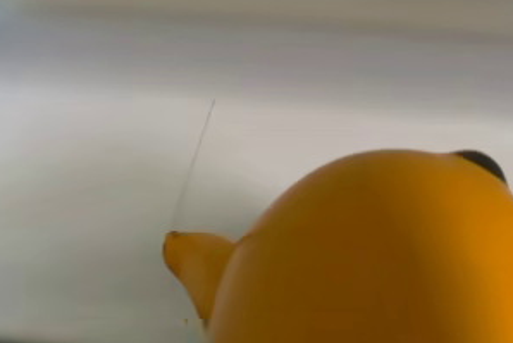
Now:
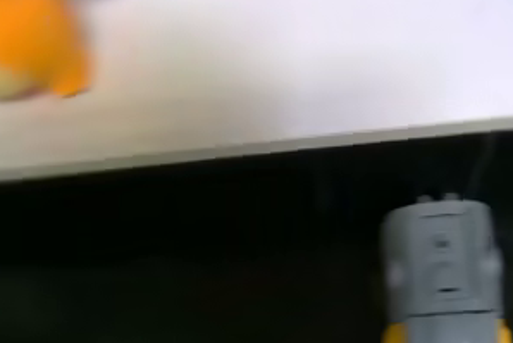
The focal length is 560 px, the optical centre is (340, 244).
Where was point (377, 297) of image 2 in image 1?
out of view
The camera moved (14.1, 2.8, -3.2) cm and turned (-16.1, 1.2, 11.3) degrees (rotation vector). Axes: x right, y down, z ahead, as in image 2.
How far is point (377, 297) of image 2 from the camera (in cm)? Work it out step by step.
Same point in image 1: out of view, so can't triangulate
Estimated depth ≈ 30.9 cm
